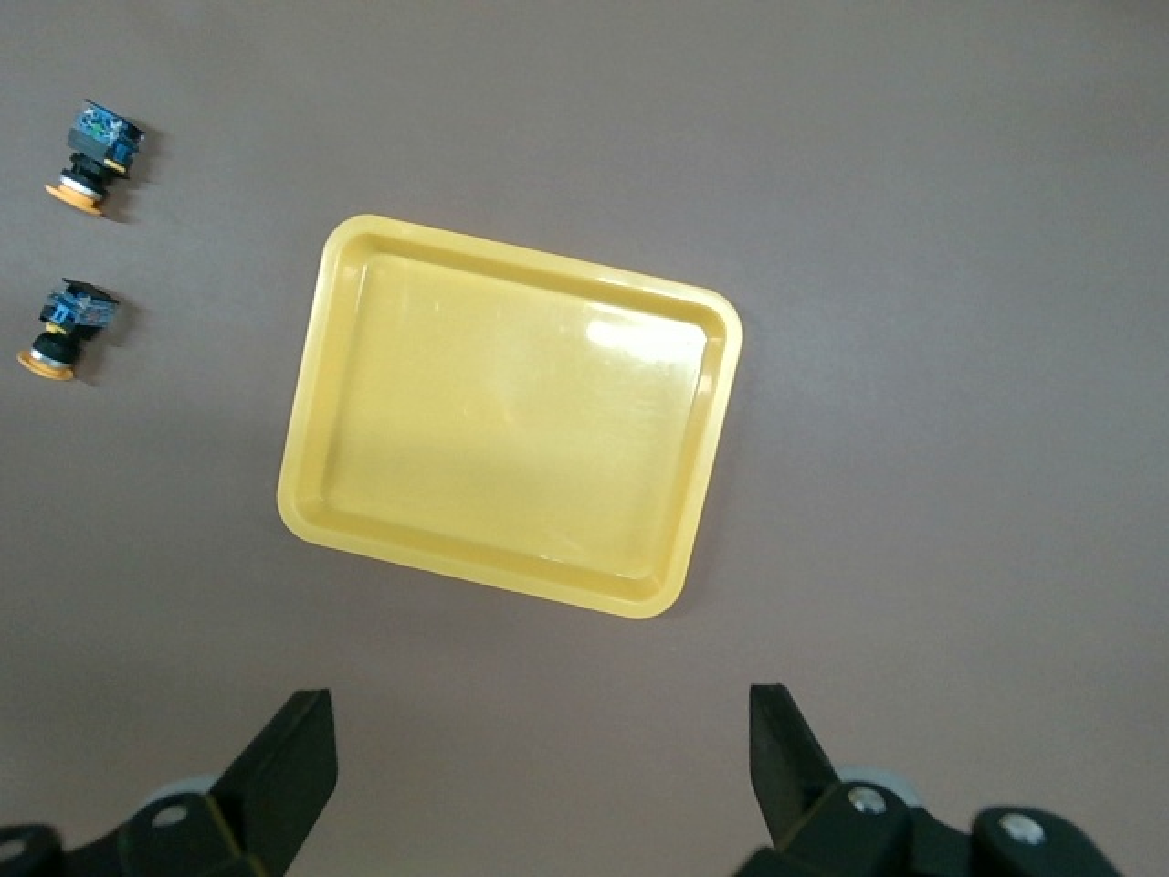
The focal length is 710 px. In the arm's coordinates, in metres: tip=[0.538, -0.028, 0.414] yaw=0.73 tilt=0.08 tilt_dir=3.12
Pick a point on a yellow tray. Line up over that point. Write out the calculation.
Yellow tray: pixel (512, 430)
Spot straight below the gripper: (601, 483)
Gap right in the picture: about -0.073 m
Gap up in the picture: about 0.044 m
Picture right, in the arm's axes = (cos(yaw), sin(yaw)) = (cos(0.73), sin(0.73)) = (0.745, 0.667)
Picture up, in the arm's axes = (-sin(yaw), cos(yaw)) = (-0.667, 0.745)
Move = gap right * picture right + gap up * picture up = -0.073 * (0.745, 0.667) + 0.044 * (-0.667, 0.745) = (-0.084, -0.016) m
New position = tip + move = (0.538, -0.028) + (-0.084, -0.016) = (0.454, -0.044) m
Length of the move = sqrt((-0.084)^2 + (-0.016)^2) = 0.086 m
Lined up already (within 0.02 m)? 0.086 >= 0.02, so no
